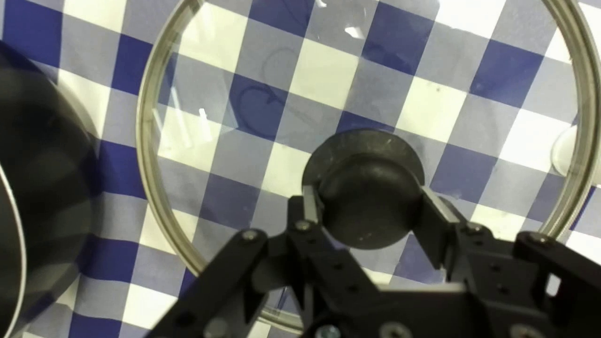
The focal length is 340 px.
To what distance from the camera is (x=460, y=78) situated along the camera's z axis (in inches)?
10.36

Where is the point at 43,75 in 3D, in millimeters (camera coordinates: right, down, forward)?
(-189, -70, 253)

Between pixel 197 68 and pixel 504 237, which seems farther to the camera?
pixel 504 237

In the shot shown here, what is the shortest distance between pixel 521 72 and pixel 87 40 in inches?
12.91

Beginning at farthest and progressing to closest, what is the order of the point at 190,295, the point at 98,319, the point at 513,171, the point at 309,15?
the point at 98,319 > the point at 513,171 > the point at 309,15 > the point at 190,295

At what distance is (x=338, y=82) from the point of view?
0.868 ft

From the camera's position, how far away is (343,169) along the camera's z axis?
0.156 metres

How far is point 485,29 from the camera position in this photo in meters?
0.254

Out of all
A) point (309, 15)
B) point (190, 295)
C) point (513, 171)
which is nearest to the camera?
point (190, 295)

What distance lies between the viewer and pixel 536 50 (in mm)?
257

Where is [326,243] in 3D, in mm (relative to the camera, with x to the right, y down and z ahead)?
(8, 24, 114)

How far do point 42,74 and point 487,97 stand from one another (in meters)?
0.333

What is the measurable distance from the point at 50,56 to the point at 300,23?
0.628ft

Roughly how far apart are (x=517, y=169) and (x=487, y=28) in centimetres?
11.4

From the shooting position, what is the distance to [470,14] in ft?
0.825

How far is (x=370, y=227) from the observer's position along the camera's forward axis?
6.23 inches

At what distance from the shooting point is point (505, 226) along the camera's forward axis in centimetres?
29.4

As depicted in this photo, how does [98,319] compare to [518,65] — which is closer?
[518,65]

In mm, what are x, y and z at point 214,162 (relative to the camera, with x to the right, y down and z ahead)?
(-72, -7, 281)

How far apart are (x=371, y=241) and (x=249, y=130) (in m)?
0.151

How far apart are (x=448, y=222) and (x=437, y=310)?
49 mm

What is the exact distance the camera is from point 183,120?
0.273m
